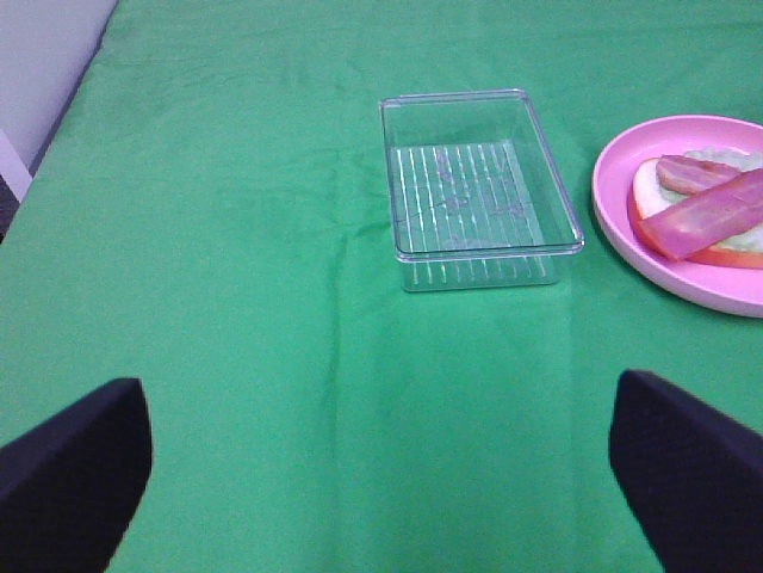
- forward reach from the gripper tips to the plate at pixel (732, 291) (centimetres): 29
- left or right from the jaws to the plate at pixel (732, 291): right
